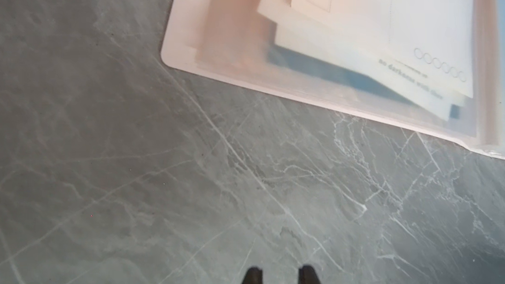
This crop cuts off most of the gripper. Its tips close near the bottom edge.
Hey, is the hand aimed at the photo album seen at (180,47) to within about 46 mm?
No
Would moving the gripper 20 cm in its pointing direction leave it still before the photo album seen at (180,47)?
No
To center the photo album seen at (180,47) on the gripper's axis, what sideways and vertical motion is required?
Left by 54 mm / up by 41 mm
